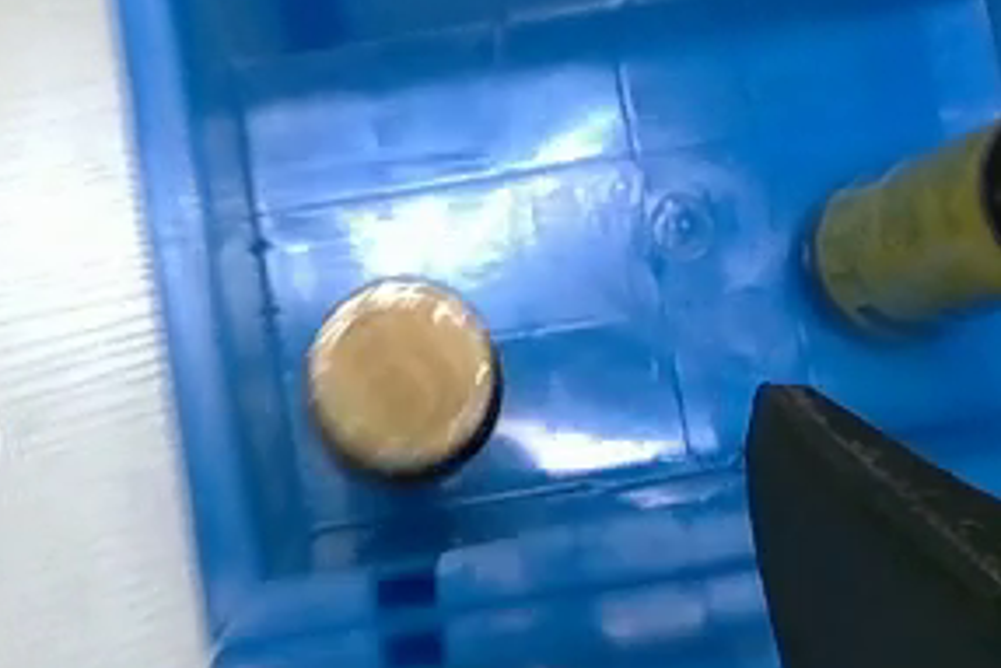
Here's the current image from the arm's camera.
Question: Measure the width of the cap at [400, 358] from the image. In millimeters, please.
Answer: 28 millimeters

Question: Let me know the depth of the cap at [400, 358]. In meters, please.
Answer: 0.205 meters

